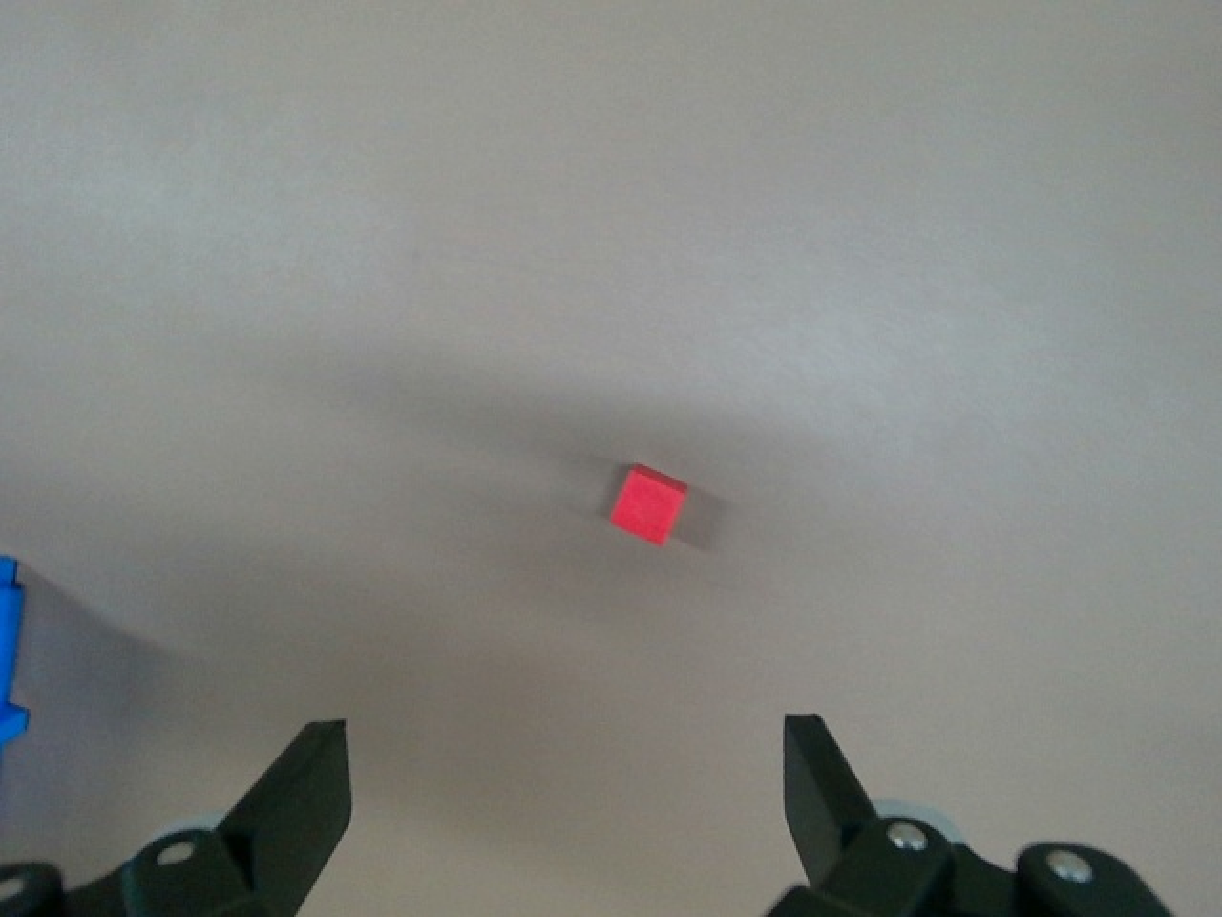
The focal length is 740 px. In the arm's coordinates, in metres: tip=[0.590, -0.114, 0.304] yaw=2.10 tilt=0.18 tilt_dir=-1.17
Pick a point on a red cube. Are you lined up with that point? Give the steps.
Red cube: pixel (652, 497)
Where the gripper would land: (676, 516)
Error right in the picture: about -0.015 m
Error up in the picture: about 0.011 m
Picture right, in the arm's axes = (cos(yaw), sin(yaw)) = (cos(2.10), sin(2.10)) = (-0.505, 0.863)
Picture up, in the arm's axes = (-sin(yaw), cos(yaw)) = (-0.863, -0.505)
Move = error right * picture right + error up * picture up = -0.015 * (-0.505, 0.863) + 0.011 * (-0.863, -0.505) = (-0.002, -0.018) m
New position = tip + move = (0.590, -0.114) + (-0.002, -0.018) = (0.588, -0.132) m
Length of the move = sqrt((-0.002)^2 + (-0.018)^2) = 0.018 m
Lined up (within 0.02 m)? 0.018 < 0.02, so yes
